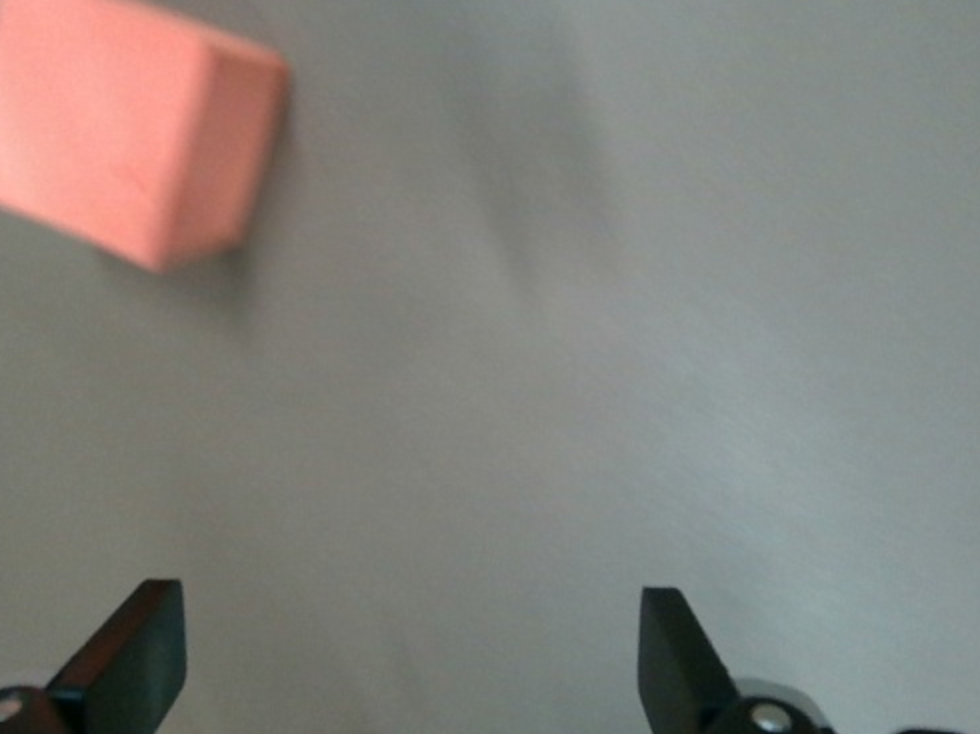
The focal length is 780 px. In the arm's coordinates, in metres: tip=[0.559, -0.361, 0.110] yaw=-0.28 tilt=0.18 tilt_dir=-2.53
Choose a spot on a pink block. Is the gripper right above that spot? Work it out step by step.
Pink block: pixel (121, 125)
Going straight down, the gripper lands at: (470, 434)
Gap right in the image ≈ -0.086 m
Gap up in the image ≈ 0.106 m
Image right, in the arm's axes = (cos(yaw), sin(yaw)) = (cos(-0.28), sin(-0.28)) = (0.961, -0.276)
Image up, in the arm's axes = (-sin(yaw), cos(yaw)) = (0.276, 0.961)
Move = gap right · image right + gap up · image up = -0.086 · (0.961, -0.276) + 0.106 · (0.276, 0.961) = (-0.053, 0.126) m
New position = tip + move = (0.559, -0.361) + (-0.053, 0.126) = (0.506, -0.235) m
Distance to move = √((-0.053)² + 0.126²) = 0.137 m
Lined up (within 0.02 m)? 0.137 ≥ 0.02, so no
